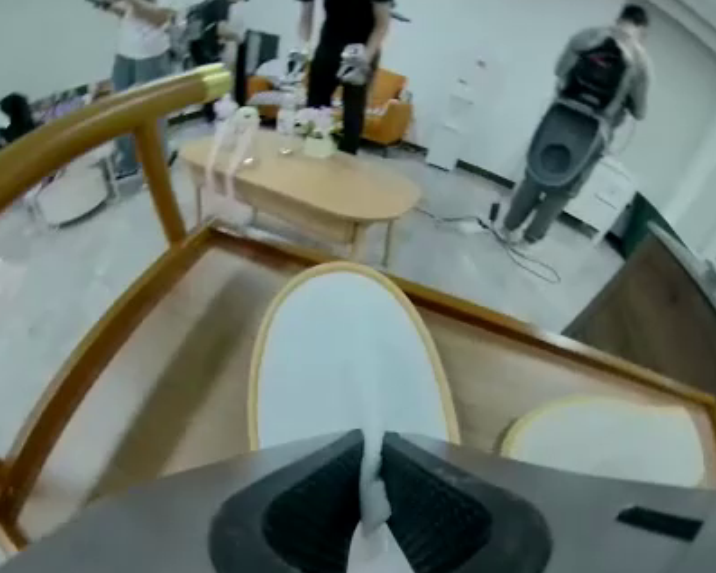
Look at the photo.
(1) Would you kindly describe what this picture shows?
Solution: A dark gripper holds something thin and white above a wooden surface with rounded, yellow-edged white pieces, while people stand around a room in the background.
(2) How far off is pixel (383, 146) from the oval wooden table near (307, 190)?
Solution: around 2.1 m
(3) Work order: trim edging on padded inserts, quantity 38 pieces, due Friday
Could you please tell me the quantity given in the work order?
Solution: 38 pieces
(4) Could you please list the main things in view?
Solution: gripper, white yellow-edged pieces, wooden frame, table, flowers, orange chair, people
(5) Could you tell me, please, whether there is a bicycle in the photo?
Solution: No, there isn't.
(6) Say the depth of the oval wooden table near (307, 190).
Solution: around 0.8 m
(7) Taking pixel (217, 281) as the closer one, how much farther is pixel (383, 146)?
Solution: around 2.4 m
